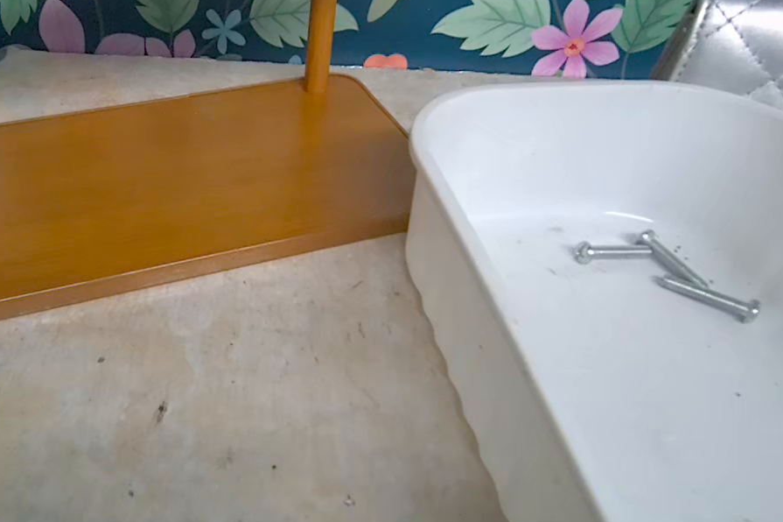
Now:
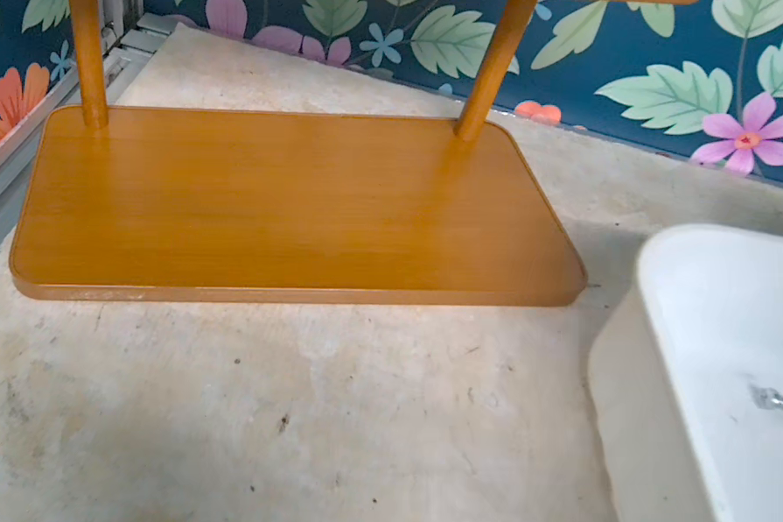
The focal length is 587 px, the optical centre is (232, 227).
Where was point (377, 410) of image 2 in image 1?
[265, 371]
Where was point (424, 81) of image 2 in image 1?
[273, 57]
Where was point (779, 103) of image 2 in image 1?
[591, 4]
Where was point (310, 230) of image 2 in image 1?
[166, 208]
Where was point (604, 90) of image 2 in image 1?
[439, 28]
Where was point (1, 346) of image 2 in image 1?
out of view
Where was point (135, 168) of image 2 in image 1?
out of view
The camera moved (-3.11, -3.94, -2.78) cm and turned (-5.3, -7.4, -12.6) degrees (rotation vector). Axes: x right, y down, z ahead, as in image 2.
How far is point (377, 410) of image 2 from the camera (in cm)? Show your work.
Same point in image 1: (265, 371)
Lens distortion: small, but non-square pixels can throw off triangulation
Depth by eye ≈ 25.9 cm
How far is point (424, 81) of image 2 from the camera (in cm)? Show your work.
Same point in image 1: (273, 57)
Lens distortion: small, but non-square pixels can throw off triangulation
Depth by eye ≈ 45.0 cm
